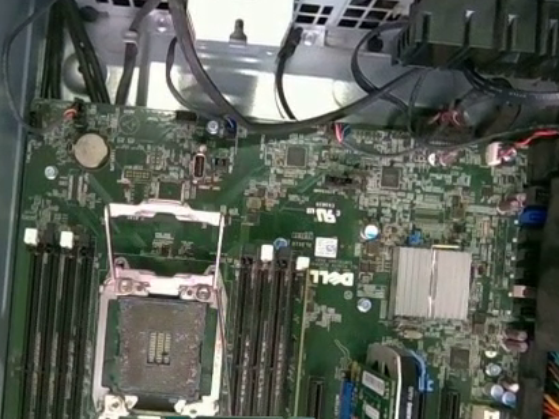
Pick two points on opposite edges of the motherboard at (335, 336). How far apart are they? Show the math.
Actual span ≈ 30.6 cm
Endpoints: (12, 318), (524, 348)
Apparent span = √((524 − 12)² + (348 − 318)²) = 513 px
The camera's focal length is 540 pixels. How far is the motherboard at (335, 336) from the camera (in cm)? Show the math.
Depth = focal length × actual span ÷ apparent span = 540 × 30.6 ÷ 513 = 32.2 cm
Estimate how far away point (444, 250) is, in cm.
32.2
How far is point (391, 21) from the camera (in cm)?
31.8
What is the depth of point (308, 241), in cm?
32.6
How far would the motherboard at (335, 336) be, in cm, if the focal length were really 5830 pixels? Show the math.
Depth = focal length × actual span ÷ apparent span = 5830 × 30.6 ÷ 513 = 347.8 cm
